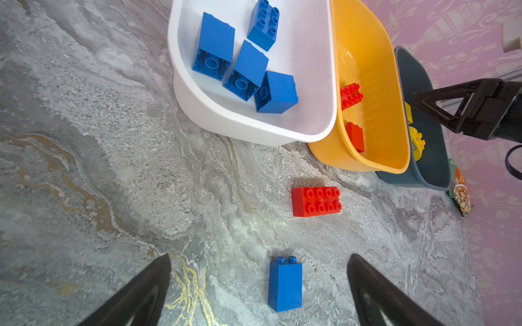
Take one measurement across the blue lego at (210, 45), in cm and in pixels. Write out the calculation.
Actual size ≈ 3.4 cm
Endpoints: (196, 42), (233, 51)
Apparent size = √((233 - 196)² + (51 - 42)²) = 38 px
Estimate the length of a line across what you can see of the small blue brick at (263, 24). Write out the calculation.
Actual size ≈ 3.5 cm
Endpoints: (250, 22), (277, 27)
Apparent size = √((277 - 250)² + (27 - 22)²) = 27 px
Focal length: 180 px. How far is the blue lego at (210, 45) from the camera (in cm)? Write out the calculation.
Distance = focal length × actual size / apparent size = 180 × 3.4 / 38 = 16.1 cm
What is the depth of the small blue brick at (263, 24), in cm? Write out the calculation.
Distance = focal length × actual size / apparent size = 180 × 3.5 / 27 = 23.3 cm
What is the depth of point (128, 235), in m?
0.14
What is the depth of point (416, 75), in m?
0.39
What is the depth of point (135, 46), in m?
0.17
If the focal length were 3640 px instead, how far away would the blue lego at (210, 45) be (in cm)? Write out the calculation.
Distance = focal length × actual size / apparent size = 3640 × 3.4 / 38 = 325.7 cm
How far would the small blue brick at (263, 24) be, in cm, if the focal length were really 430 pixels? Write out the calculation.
Distance = focal length × actual size / apparent size = 430 × 3.5 / 27 = 55.7 cm
